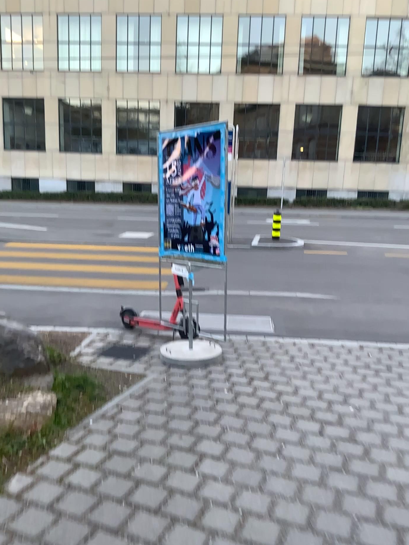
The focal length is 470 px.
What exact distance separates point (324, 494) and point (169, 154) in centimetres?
331

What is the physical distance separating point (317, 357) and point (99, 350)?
2.18 metres

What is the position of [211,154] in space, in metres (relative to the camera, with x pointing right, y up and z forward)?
(0.07, 1.07, 4.25)

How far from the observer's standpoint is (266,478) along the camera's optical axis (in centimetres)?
261

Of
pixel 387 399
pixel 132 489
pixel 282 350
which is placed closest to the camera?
pixel 132 489

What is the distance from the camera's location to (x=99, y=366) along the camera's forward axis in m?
4.21

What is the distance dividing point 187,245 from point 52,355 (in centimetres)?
166

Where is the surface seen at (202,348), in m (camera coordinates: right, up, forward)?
(-0.02, -0.76, 4.72)

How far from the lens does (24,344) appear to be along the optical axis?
3.65 m

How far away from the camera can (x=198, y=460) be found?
2.75 m

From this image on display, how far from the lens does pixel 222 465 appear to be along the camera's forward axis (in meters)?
2.71

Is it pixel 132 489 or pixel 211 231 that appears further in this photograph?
pixel 211 231

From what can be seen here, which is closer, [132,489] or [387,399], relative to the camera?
[132,489]

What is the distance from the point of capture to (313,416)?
3399 mm

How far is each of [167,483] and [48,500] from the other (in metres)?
0.60

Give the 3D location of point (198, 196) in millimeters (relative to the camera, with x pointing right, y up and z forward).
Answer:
(-57, 717, 4416)

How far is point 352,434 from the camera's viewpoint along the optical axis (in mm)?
3158

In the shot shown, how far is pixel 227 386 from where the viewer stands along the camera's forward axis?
3.91m

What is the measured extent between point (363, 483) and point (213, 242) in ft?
7.83

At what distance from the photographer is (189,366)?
4.33 meters

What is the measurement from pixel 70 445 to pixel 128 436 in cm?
35

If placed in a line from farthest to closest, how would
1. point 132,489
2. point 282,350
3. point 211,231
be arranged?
point 282,350 > point 211,231 > point 132,489
